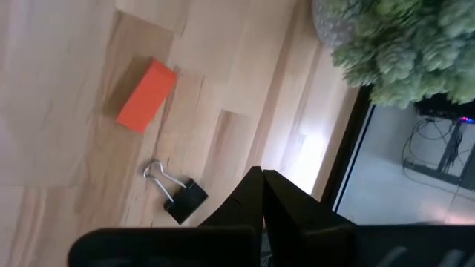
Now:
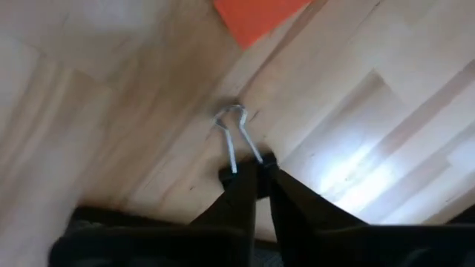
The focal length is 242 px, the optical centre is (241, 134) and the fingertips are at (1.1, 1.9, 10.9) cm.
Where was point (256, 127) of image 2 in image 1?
[172, 169]
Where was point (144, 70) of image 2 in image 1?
[91, 167]
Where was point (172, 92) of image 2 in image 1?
[113, 171]
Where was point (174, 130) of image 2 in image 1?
[123, 193]
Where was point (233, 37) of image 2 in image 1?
[133, 130]
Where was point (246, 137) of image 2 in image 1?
[169, 177]
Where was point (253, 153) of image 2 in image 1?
[179, 185]
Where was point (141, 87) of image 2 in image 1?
[93, 177]
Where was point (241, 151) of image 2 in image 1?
[171, 187]
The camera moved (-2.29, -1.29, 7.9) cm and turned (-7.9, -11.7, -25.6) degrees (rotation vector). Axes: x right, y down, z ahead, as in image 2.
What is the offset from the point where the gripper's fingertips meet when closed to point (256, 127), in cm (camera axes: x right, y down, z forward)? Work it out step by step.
Match in image 1: (172, 169)
Lens distortion: small
Without the rotation = (172, 169) rotated by (7.9, 11.7, 25.6) degrees = (221, 114)
Shift in x = 221 - 256 = -35 px
Pixels from centre = 221 - 241 = -20 px
Depth = (focal length · move right - pixels from centre · move ahead) / shift = (242 · (-2.29) - (-20) · 7.9) / (-35) = (-554.18 - (-158)) / (-35) = -396.18 / (-35) = 11.3 cm
Right of the camera = (x - centre x) · depth / focal length = (256 - 241) · 11.3 / 242 = 0.7 cm
Down from the camera = (y - centre y) · depth / focal length = (127 - 134) · 11.3 / 242 = -0.3 cm
From the fingertips = (right, down, depth) - fingertips = (0.7, -0.3, 11.3) - (1.1, 1.9, 10.9) = (-0.4, -2.2, 0.4) cm
Between the fingers? no
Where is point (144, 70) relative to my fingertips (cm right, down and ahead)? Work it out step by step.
Match in image 1: (91, 167)
Lens distortion: small, but the shift is too small to rely on once the turn is undone
Depth ≈ 9.0 cm
Right of the camera = (x - centre x) · depth / focal length = (144 - 241) · 9.0 / 242 = -3.6 cm
Down from the camera = (y - centre y) · depth / focal length = (70 - 134) · 9.0 / 242 = -2.4 cm
From the fingertips = (right, down, depth) - fingertips = (-3.6, -2.4, 9.0) - (1.1, 1.9, 10.9) = (-4.7, -4.3, -1.9) cm
Between the fingers? no
